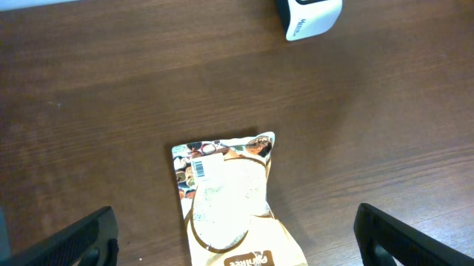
Out of the snack bag at pixel [239, 236] and the white scanner, the one positioned closer to the gripper's fingertips is the snack bag.
Toward the barcode label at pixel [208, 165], the white scanner must move in the image in this vertical direction: down.
The correct sideways move for the gripper to avoid the barcode label is to the right.
